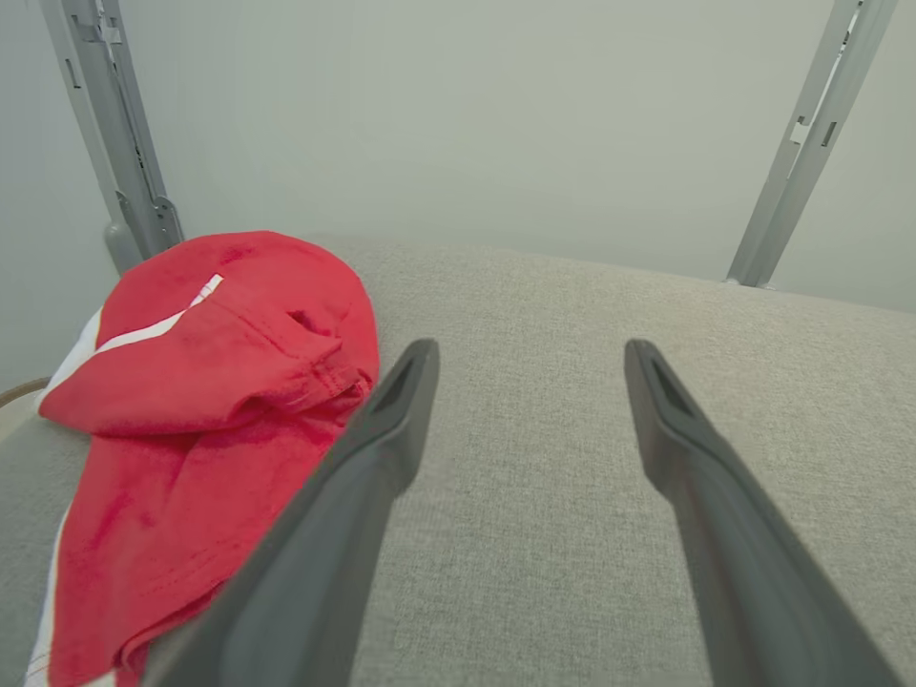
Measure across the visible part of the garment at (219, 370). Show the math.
Actual span ≈ 23.8 cm
Edge pixels: (46, 600), (314, 246)
Span in pixels = √((314 − 46)² + (600 − 246)²) = 444 px
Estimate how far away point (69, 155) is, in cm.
57.4
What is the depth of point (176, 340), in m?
0.261
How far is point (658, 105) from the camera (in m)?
0.644
